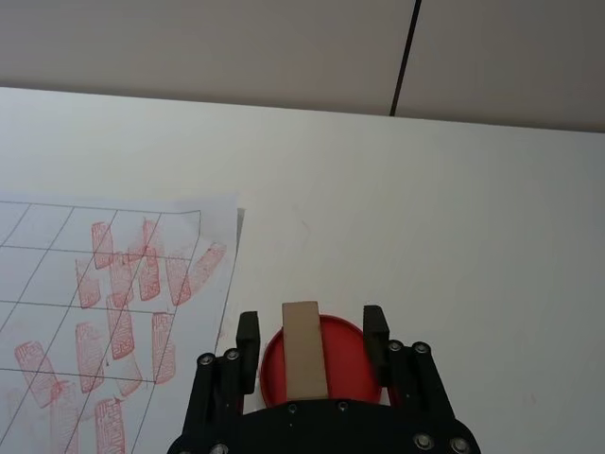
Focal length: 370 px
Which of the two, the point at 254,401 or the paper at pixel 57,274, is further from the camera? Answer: When the point at 254,401 and the paper at pixel 57,274 are compared by camera distance, the farther is the paper at pixel 57,274.
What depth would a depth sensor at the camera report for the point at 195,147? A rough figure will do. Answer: The distance from the camera to the point at 195,147 comes out to 12 in.
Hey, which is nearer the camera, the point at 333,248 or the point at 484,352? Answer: Comparing how far the point at 333,248 and the point at 484,352 are from the camera, the nearer is the point at 484,352.
